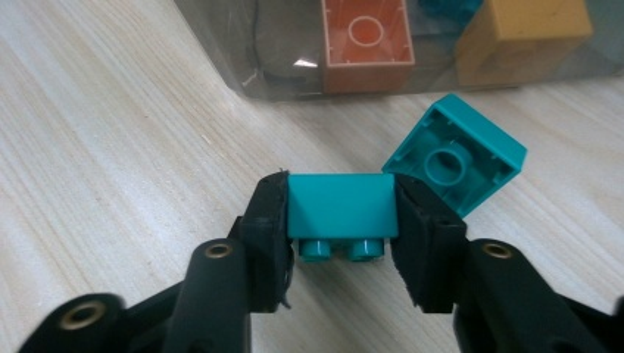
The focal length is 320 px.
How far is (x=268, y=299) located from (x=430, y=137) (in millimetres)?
72

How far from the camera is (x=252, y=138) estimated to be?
5.34 inches

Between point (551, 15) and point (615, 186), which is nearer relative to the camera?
point (551, 15)

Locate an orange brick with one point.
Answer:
(365, 44)

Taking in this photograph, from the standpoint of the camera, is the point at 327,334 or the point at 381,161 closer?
the point at 327,334

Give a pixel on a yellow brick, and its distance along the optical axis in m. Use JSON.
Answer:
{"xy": [527, 37], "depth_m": 0.108}

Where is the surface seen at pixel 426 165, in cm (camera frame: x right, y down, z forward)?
(3.9, -0.4, 10.9)

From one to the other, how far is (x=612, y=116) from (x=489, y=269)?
129 mm

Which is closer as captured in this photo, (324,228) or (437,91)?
(324,228)

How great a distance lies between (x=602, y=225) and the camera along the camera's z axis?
0.121m

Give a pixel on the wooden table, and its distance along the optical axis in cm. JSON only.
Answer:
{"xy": [111, 147], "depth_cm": 13.5}

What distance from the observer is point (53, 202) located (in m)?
0.128

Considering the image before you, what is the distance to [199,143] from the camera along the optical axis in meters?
0.135

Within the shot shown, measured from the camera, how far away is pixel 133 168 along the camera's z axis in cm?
13.2

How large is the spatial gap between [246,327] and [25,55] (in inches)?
7.16

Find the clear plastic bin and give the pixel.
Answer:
(243, 62)

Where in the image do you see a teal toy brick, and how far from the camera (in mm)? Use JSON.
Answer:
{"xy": [339, 205], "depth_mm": 82}

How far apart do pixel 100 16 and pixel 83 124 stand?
0.062m

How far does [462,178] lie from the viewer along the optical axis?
0.343 feet

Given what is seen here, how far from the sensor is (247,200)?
0.415 feet

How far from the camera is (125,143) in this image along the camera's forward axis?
0.446 ft

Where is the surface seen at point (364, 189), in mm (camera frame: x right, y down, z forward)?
(14, 3, 83)
